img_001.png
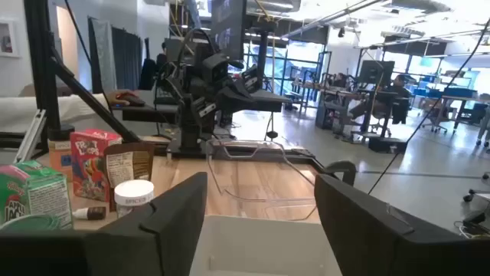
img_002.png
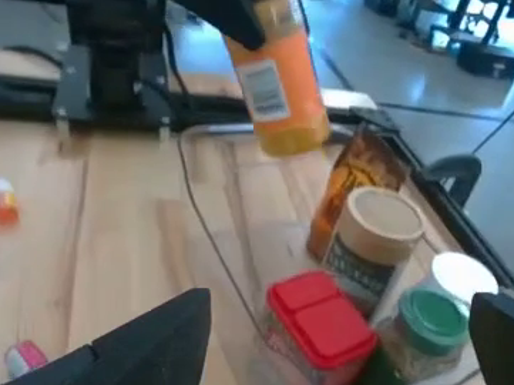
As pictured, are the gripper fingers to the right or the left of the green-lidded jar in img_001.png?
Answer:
right
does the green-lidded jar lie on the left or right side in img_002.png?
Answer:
right
